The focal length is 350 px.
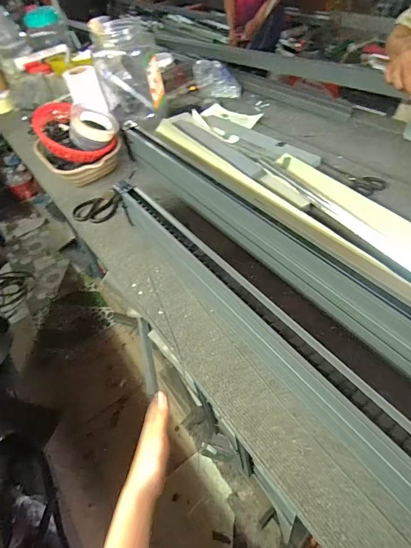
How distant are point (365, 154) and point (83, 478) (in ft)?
5.475

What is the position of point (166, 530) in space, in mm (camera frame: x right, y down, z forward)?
(-150, 987, 1350)

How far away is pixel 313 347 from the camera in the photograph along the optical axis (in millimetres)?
413

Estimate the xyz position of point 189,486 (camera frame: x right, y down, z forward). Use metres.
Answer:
(-0.065, 0.859, 1.421)

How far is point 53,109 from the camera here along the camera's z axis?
966mm

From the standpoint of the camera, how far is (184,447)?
149.4 cm

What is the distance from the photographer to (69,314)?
2.242 metres

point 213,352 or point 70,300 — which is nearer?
point 213,352

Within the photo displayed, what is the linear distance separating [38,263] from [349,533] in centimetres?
274.1

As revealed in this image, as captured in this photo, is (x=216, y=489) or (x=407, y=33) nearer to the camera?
(x=407, y=33)

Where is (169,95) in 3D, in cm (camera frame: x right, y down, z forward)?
(-14.1, -70.3, 138.2)

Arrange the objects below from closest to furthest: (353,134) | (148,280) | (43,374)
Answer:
(148,280)
(353,134)
(43,374)

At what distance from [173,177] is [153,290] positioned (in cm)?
29.6

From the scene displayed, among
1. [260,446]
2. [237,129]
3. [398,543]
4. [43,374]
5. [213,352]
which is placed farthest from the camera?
[43,374]

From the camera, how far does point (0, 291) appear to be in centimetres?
243.4

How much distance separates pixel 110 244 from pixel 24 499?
100.6 cm

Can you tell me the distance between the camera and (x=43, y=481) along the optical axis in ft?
4.337

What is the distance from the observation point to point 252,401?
48.5 cm

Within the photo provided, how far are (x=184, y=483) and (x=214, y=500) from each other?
133mm

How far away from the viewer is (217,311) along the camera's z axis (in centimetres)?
60.1

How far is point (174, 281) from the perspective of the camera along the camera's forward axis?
0.664 meters

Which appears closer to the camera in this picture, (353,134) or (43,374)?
(353,134)

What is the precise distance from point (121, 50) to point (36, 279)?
2.008m
